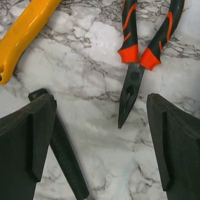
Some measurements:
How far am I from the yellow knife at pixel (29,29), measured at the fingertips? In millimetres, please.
122 millimetres
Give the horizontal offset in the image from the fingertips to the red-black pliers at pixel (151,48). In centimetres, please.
Right 4.8 centimetres
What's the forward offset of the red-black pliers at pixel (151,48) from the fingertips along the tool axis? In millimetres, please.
72 millimetres
